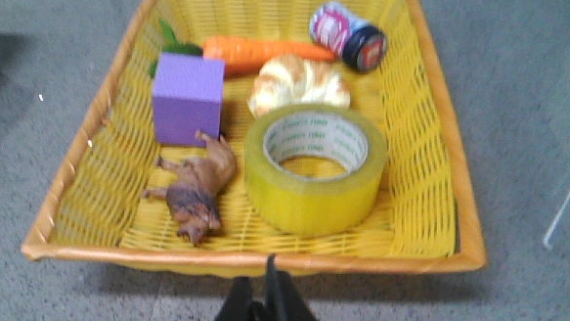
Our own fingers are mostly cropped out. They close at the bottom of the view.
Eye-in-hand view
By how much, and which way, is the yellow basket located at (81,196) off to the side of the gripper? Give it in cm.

It's 13.3 cm left.

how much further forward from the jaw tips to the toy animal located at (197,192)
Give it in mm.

Approx. 245 mm.

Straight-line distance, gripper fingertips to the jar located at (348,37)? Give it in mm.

425 mm from the fingertips.

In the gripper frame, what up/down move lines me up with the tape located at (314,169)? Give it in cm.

Shift 7.2 cm down.

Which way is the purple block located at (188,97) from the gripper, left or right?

left

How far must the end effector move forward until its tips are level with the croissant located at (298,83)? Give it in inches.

Around 14.2 in to go.

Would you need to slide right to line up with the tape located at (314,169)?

yep

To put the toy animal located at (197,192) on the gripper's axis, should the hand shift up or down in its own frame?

The gripper should go down.

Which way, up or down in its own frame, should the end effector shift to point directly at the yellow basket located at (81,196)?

Move down.

